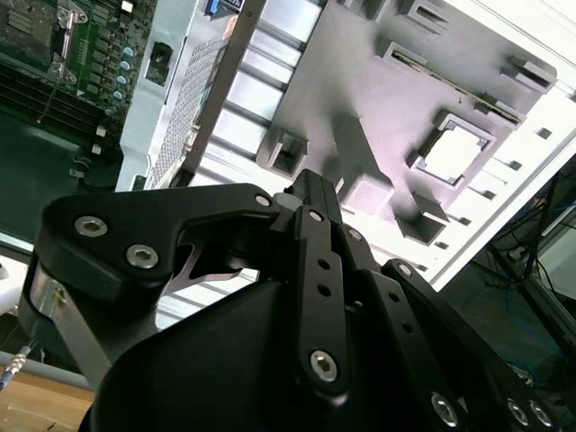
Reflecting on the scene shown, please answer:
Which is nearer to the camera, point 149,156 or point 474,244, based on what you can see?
point 149,156

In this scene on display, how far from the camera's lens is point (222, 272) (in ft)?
0.369

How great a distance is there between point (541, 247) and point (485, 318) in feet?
1.555

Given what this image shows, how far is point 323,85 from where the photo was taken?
1.096 ft

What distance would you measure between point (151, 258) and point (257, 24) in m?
0.294

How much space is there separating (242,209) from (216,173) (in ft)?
0.964

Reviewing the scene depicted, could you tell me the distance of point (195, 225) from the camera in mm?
94

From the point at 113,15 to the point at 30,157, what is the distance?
167 millimetres

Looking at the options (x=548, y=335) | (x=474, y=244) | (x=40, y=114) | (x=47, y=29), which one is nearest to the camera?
(x=47, y=29)

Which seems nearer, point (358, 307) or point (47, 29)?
point (358, 307)

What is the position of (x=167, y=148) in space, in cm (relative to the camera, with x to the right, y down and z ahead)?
(-8.1, -4.4, 24.2)

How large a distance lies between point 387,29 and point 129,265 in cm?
31.3

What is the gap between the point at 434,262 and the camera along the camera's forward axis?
17.60 inches

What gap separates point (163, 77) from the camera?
17.7cm

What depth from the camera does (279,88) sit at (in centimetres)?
34.1

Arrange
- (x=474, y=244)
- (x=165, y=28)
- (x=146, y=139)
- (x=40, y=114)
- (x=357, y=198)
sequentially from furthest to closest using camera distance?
(x=474, y=244) > (x=40, y=114) > (x=357, y=198) > (x=146, y=139) > (x=165, y=28)

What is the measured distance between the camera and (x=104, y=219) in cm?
8.0

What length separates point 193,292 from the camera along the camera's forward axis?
1.589ft

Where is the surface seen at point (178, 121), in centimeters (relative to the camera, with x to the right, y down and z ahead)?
(-7.4, -6.2, 24.2)

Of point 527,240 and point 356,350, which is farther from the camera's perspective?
point 527,240

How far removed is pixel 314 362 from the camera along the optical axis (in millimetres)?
66

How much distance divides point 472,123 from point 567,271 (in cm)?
136.6

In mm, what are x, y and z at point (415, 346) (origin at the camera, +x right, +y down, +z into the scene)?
(29, 30, 81)
